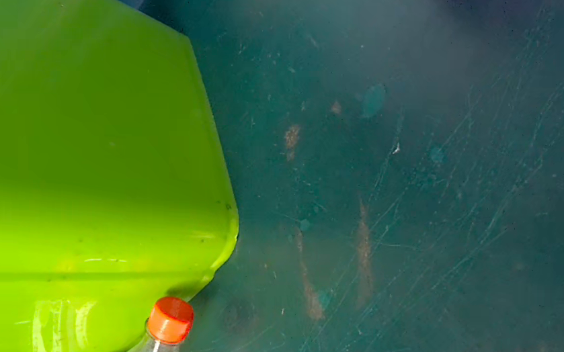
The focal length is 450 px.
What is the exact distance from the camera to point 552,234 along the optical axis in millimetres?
186

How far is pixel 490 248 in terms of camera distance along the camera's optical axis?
0.671 feet

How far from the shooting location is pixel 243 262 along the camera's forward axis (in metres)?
0.332

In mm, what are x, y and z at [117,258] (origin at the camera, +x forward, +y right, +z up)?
(285, -101, -47)

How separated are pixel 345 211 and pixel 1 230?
0.600 ft

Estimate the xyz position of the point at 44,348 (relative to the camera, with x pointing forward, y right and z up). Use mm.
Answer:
(343, -176, -120)

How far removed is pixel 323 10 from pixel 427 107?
0.112 m

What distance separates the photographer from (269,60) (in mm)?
344

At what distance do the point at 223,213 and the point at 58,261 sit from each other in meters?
0.112

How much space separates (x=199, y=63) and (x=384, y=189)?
0.772 ft

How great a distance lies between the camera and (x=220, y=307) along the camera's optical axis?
1.123ft

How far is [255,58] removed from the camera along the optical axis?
0.357 m

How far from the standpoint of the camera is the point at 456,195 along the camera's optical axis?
0.220 metres

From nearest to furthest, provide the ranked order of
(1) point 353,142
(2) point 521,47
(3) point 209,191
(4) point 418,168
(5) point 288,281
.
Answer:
1. (2) point 521,47
2. (4) point 418,168
3. (1) point 353,142
4. (5) point 288,281
5. (3) point 209,191

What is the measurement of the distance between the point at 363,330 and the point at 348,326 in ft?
0.035

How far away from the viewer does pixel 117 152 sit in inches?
11.58

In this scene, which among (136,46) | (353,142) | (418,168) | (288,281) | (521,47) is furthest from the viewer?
(136,46)

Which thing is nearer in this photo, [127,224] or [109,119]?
[127,224]

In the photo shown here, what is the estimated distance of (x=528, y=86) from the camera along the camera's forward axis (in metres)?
0.203

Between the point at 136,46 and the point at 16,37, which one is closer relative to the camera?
the point at 16,37

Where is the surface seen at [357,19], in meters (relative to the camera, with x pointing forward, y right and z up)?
(0.287, 0.049, 0.093)

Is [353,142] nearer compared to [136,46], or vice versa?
[353,142]

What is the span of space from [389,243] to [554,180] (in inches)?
3.38
